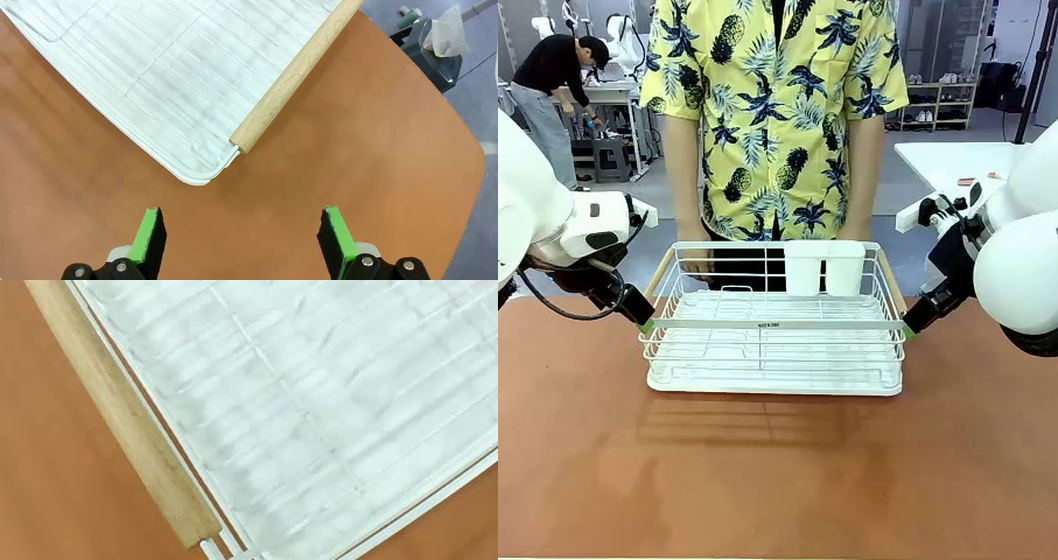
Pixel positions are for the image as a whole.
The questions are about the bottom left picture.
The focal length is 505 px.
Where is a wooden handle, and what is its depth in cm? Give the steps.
Position in the image: (90, 369)
Edge pixels: (66, 356), (99, 336)
Size in pixels = √((99 - 66)² + (356 - 336)²) = 39 px
Physical size ≈ 1.4 cm
Depth = focal length · physical size / size in pixels = 505 · 1.4 / 39 = 18.1 cm
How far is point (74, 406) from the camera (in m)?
0.322
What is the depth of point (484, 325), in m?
0.290
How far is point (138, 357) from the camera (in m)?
0.310
